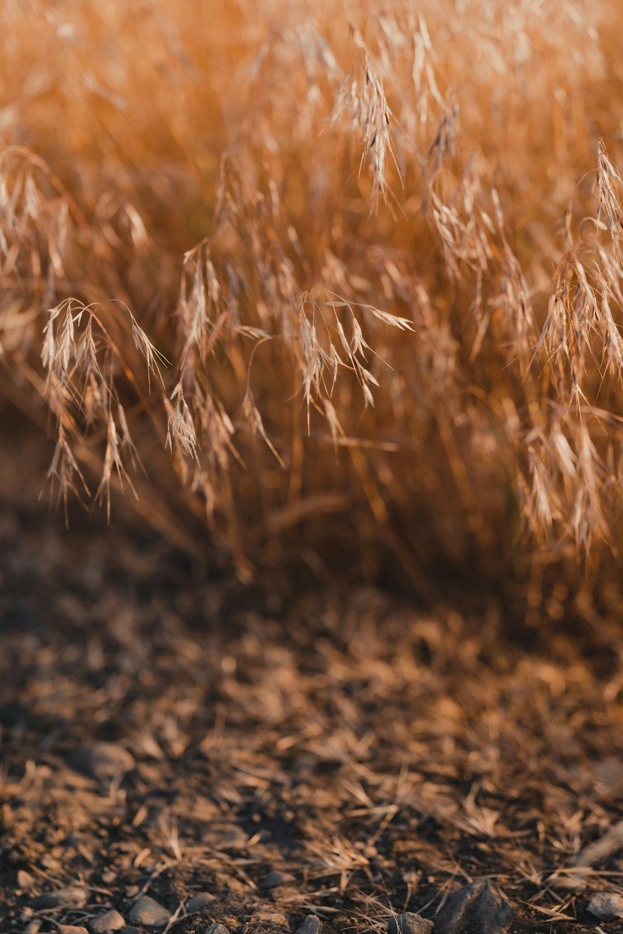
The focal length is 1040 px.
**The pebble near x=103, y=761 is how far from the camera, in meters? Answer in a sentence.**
From the lens, the pebble near x=103, y=761 is about 0.555 m away.

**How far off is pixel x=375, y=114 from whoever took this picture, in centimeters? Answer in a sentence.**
In this image, the depth of pixel x=375, y=114 is roughly 46.1 cm.

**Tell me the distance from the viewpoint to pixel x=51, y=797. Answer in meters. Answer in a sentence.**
Looking through the camera, pixel x=51, y=797 is about 0.535 m away.

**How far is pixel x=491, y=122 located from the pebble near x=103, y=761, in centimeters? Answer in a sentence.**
The distance separating pixel x=491, y=122 and the pebble near x=103, y=761 is roughly 40.4 cm.

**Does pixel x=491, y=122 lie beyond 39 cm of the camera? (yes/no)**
Yes.

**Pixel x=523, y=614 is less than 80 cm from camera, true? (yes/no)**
Yes.

